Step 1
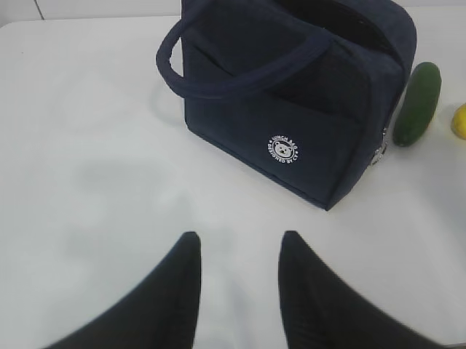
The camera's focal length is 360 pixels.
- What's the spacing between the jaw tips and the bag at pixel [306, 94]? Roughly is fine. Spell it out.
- twenty-one centimetres
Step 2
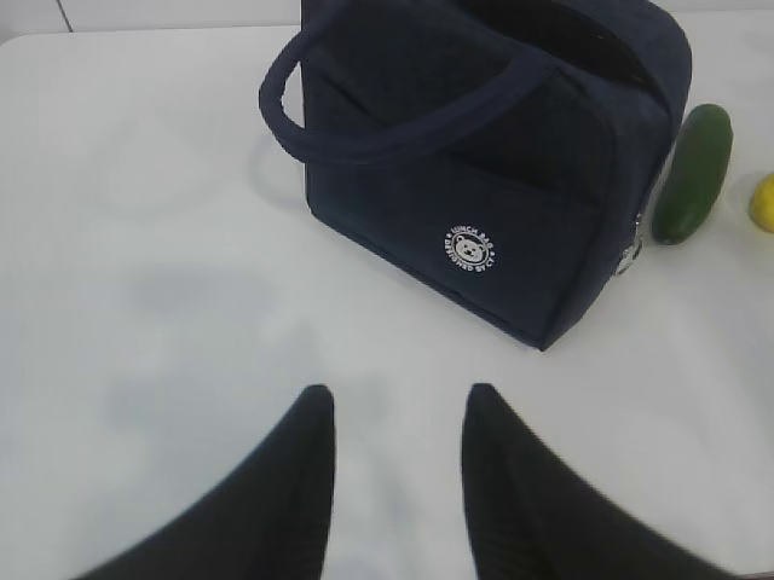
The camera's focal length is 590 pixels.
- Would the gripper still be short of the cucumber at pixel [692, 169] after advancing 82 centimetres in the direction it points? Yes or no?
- no
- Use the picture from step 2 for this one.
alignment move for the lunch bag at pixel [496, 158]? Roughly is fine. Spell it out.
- five centimetres right and two centimetres up
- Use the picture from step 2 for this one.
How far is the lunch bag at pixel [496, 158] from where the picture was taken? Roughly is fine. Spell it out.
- thirty-one centimetres
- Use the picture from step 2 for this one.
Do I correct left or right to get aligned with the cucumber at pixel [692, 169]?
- right
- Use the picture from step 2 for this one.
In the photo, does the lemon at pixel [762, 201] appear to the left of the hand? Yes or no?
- no
